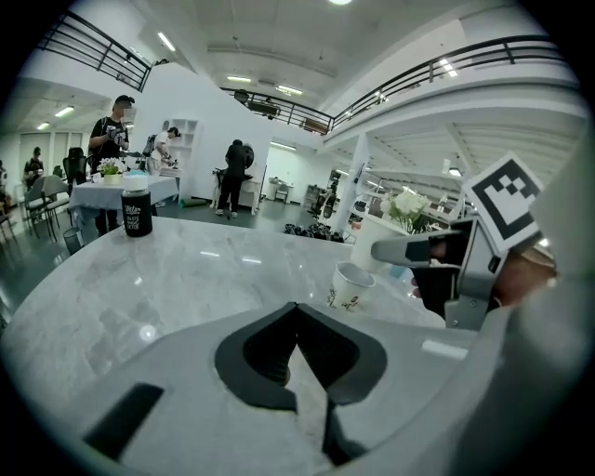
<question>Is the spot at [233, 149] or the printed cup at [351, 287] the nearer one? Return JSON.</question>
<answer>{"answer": "printed cup at [351, 287]"}</answer>
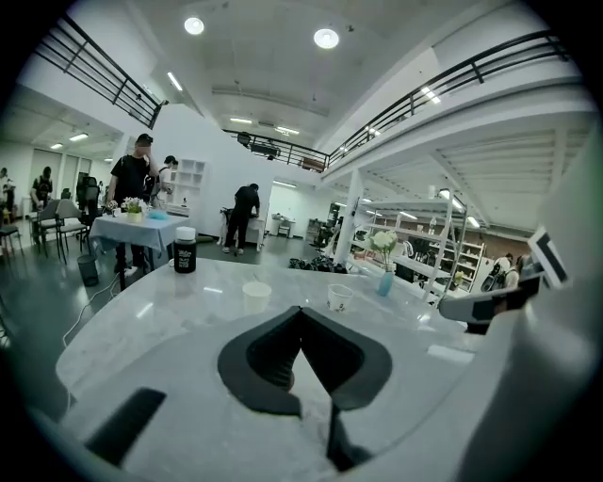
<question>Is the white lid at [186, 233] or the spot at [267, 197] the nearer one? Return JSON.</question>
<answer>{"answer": "white lid at [186, 233]"}</answer>
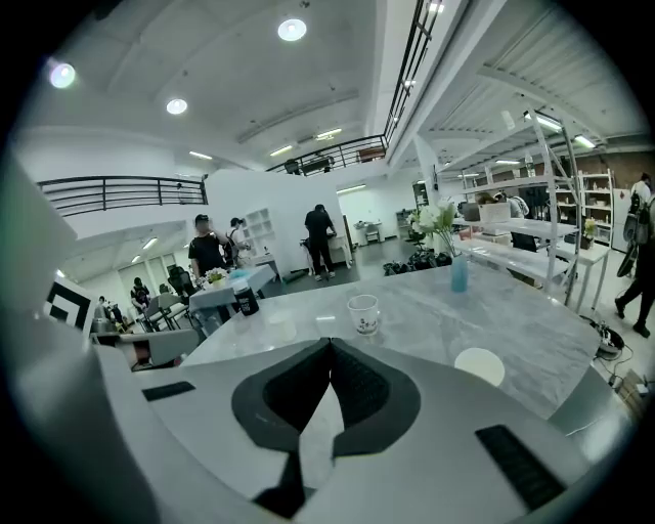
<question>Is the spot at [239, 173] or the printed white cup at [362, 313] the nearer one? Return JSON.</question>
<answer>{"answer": "printed white cup at [362, 313]"}</answer>
